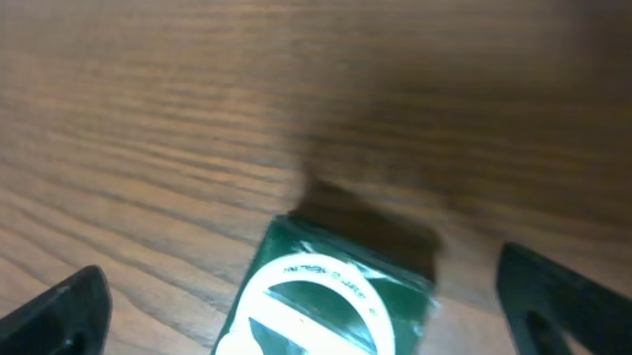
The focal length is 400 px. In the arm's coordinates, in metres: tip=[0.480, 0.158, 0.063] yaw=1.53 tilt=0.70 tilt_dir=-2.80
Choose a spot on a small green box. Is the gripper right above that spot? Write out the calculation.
Small green box: pixel (331, 306)
Where the gripper would land: (320, 275)
Offset right in the picture ~ 0.003 m
Offset up in the picture ~ -0.010 m
Picture right, in the arm's axes = (cos(yaw), sin(yaw)) = (cos(1.53), sin(1.53)) = (0.041, 0.999)
Picture up, in the arm's axes = (-sin(yaw), cos(yaw)) = (-0.999, 0.041)
Move = offset right * picture right + offset up * picture up = 0.003 * (0.041, 0.999) + (-0.010) * (-0.999, 0.041) = (0.010, 0.003) m
Goal = tip + move = (0.480, 0.158) + (0.010, 0.003) = (0.490, 0.161) m
Distance to move = sqrt(0.010**2 + 0.003**2) = 0.010 m
Lined up (within 0.02 m)? 0.010 < 0.02, so yes
